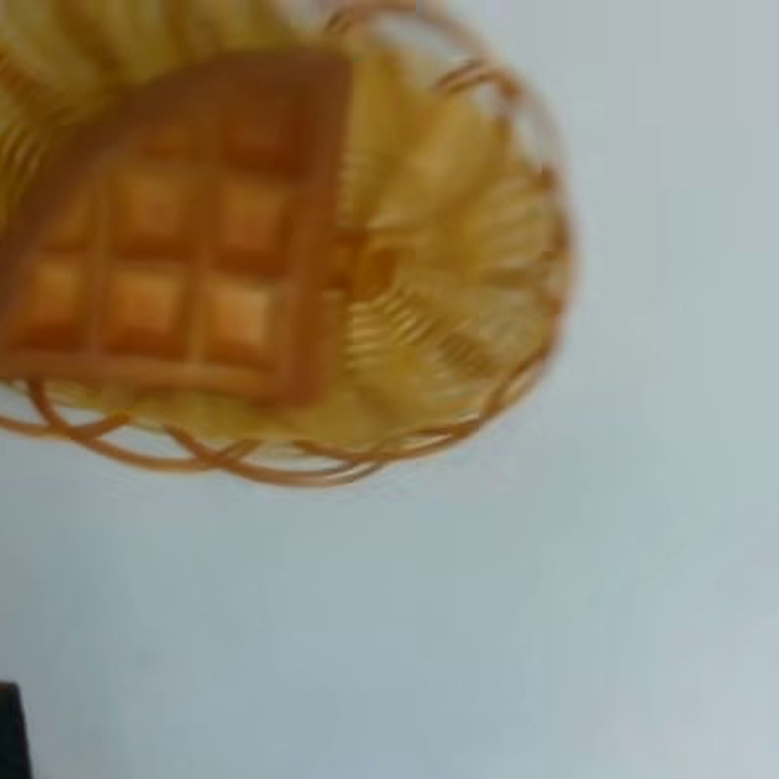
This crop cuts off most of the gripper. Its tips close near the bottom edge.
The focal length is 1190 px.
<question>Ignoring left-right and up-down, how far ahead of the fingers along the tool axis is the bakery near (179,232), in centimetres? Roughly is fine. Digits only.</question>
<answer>17</answer>
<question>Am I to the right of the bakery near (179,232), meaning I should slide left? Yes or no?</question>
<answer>yes</answer>
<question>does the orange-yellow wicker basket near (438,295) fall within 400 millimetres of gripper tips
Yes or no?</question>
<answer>yes</answer>
